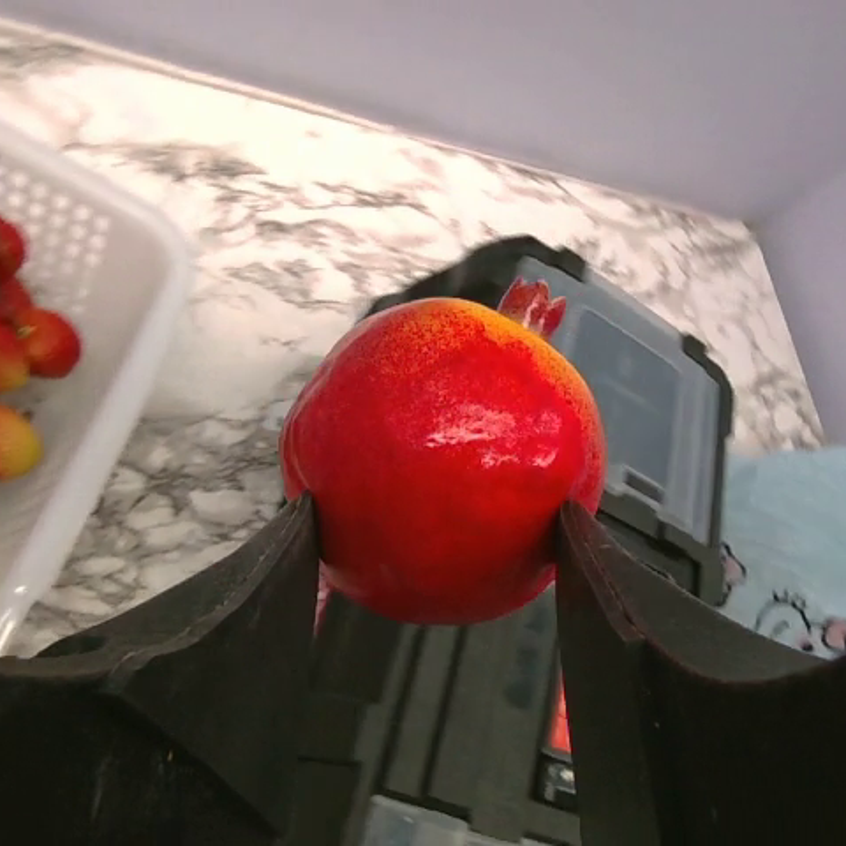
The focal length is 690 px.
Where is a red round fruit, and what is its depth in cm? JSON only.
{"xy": [441, 436], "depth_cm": 12.8}
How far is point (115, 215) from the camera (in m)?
0.36
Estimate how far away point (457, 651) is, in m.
0.26
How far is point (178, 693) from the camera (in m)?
0.07
